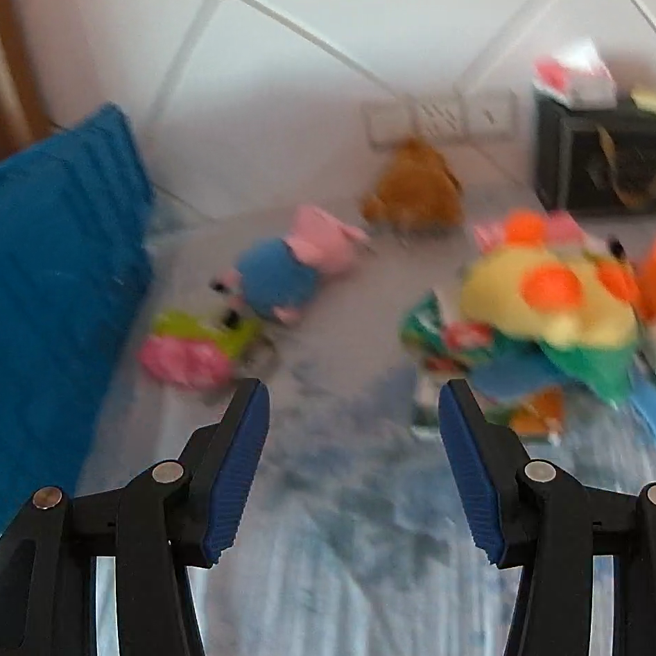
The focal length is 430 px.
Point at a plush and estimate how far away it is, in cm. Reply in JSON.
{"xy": [418, 193], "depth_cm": 58.4}
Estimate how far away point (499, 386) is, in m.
0.385
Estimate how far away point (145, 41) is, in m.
0.594
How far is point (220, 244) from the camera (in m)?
0.735
